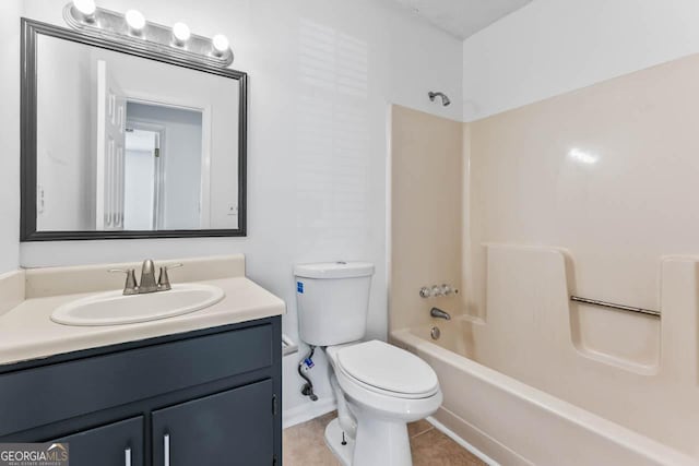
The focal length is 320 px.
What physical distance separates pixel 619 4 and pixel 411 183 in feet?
4.35

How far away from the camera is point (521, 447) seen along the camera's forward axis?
129 centimetres

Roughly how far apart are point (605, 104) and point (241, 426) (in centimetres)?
214

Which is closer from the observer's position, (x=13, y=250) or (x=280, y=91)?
(x=13, y=250)

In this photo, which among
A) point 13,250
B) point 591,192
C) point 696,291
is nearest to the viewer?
point 13,250

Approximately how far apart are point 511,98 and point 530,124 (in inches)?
9.3

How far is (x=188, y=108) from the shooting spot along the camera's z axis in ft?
4.56

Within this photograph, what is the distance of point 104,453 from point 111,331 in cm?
30

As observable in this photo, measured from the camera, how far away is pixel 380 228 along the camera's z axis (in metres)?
1.93

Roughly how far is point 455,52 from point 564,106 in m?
0.88

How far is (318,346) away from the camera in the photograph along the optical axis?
164 centimetres

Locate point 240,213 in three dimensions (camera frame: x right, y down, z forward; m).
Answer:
(-0.50, -0.09, 1.48)

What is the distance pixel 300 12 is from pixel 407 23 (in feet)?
2.45

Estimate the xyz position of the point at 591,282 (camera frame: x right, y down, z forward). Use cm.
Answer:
(126, 26, 166)

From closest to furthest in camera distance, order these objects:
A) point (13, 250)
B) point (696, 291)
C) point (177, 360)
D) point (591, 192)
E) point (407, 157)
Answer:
1. point (177, 360)
2. point (13, 250)
3. point (696, 291)
4. point (591, 192)
5. point (407, 157)

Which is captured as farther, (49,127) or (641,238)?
(641,238)

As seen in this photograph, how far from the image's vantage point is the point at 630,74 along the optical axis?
154 centimetres

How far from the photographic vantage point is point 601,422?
110 cm

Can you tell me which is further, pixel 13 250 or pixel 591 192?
pixel 591 192

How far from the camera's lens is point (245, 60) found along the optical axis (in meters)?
1.49

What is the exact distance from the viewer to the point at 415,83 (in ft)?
6.76

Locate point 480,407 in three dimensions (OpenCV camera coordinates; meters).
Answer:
(0.59, 0.79, 1.44)

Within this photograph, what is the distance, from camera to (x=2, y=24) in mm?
981
